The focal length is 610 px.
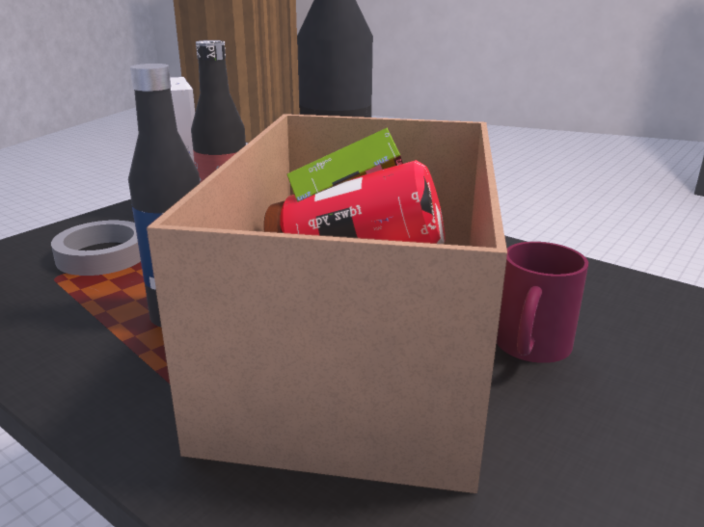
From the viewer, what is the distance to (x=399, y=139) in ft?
1.970

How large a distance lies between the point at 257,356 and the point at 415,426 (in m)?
0.106

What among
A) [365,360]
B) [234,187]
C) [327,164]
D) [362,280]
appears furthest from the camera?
[327,164]

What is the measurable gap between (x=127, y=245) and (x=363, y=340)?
0.415 m

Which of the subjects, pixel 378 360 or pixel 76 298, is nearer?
pixel 378 360

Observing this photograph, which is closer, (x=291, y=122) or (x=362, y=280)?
(x=362, y=280)

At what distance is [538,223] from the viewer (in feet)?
7.868

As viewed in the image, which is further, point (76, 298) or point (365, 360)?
point (76, 298)

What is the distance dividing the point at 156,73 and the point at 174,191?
0.311 ft

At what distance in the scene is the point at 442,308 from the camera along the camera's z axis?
339 mm

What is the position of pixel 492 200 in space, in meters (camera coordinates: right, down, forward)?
(0.089, -0.040, 0.389)

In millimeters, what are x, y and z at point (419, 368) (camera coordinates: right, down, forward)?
(40, 61, 359)

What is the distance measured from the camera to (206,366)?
38.4cm

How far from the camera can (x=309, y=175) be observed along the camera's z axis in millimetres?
505

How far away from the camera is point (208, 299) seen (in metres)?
0.362

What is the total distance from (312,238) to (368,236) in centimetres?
14.6

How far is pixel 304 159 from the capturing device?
625 millimetres

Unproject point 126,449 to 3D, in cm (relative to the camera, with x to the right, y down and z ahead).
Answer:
(-15.7, 13.0, 42.8)

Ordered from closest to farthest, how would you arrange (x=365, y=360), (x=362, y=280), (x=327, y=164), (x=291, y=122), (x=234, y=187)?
(x=362, y=280) → (x=365, y=360) → (x=234, y=187) → (x=327, y=164) → (x=291, y=122)

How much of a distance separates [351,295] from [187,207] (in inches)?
4.91

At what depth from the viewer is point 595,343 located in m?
0.550

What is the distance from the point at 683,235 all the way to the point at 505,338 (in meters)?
2.096

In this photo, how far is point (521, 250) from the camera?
54.5 cm
